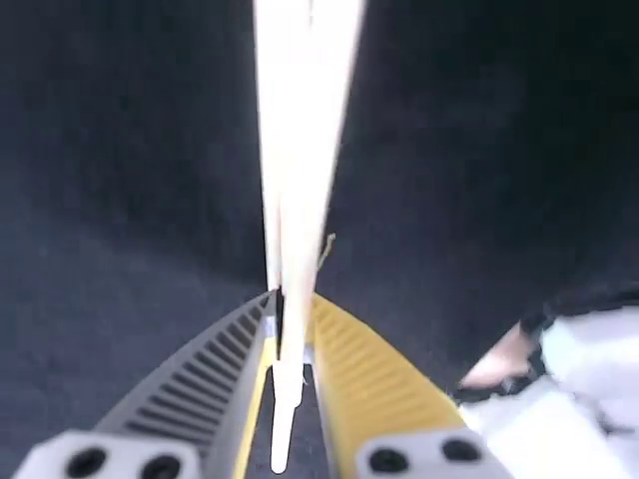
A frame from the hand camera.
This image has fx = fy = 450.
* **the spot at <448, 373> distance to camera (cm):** 18
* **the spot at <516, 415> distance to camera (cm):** 20
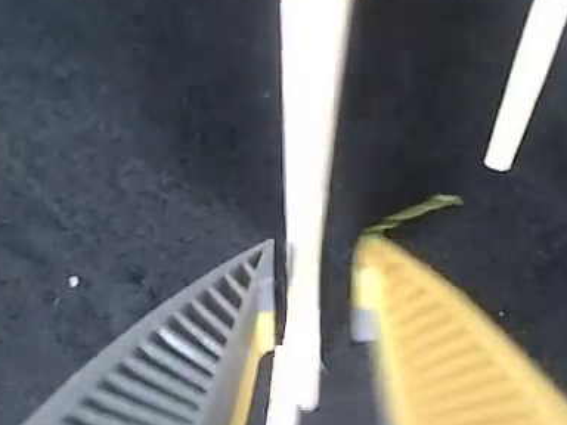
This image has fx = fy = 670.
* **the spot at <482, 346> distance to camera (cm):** 10
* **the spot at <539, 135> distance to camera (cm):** 12
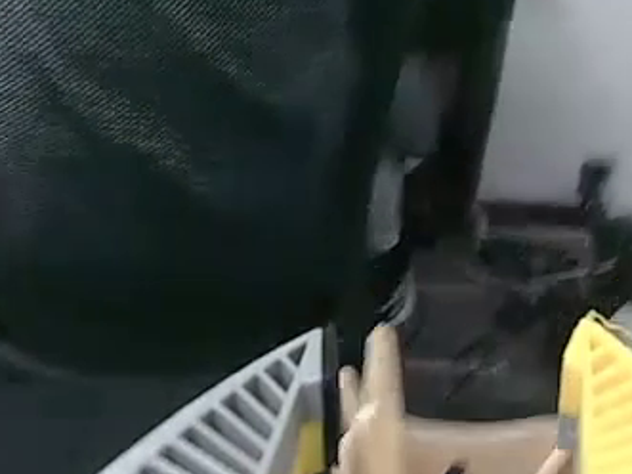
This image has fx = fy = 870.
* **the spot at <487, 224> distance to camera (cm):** 169
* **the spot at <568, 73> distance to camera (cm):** 152
